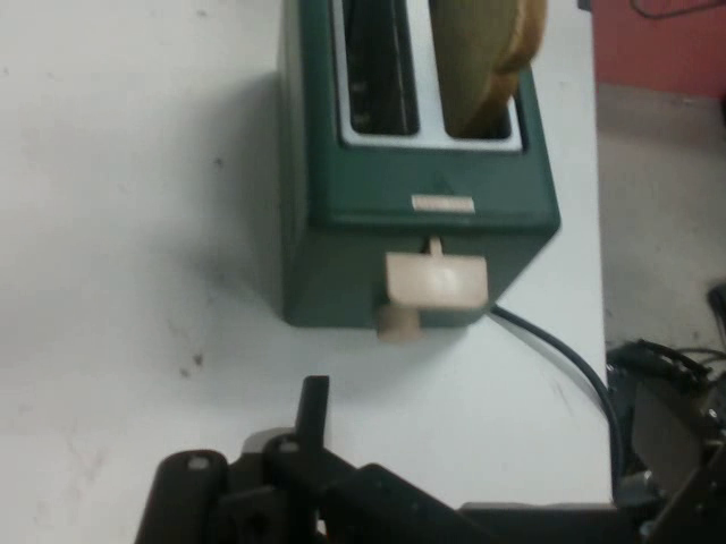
(1) please estimate depth for the toaster located at (420, 214)
(in millimeters)
Solution: 324
(2) please estimate depth for the point at (372, 363)
(in millimeters)
Solution: 453
(3) please estimate depth for the point at (311, 472)
(in millimeters)
Solution: 122
(4) please estimate depth for the point at (563, 205)
(in millimeters)
Solution: 532
(5) please estimate depth for the point at (243, 329)
(in millimeters)
Solution: 448
(6) please estimate depth for the point at (684, 243)
(in millimeters)
Solution: 1149
(7) Could you estimate how far the point at (213, 117) is from the camera in millimeters?
Solution: 509
